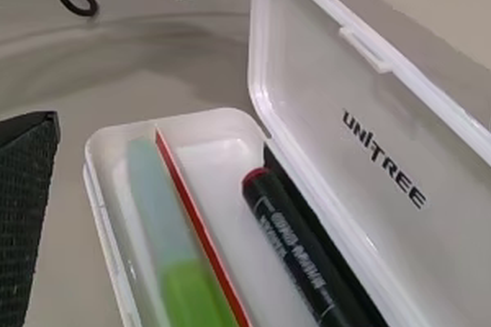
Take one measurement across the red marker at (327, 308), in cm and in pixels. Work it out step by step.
True size ≈ 1.7 cm
Opposite edges: (314, 317), (351, 293)
Size in the image = √((351 - 314)² + (317 - 293)²) = 44 px
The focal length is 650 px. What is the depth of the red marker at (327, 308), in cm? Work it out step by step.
Depth = focal length × true size / size in the image = 650 × 1.7 / 44 = 25.1 cm
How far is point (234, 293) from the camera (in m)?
0.257
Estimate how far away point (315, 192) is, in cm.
29.4
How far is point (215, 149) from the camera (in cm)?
35.4
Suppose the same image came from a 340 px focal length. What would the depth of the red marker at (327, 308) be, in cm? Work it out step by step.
Depth = focal length × true size / size in the image = 340 × 1.7 / 44 = 13.1 cm
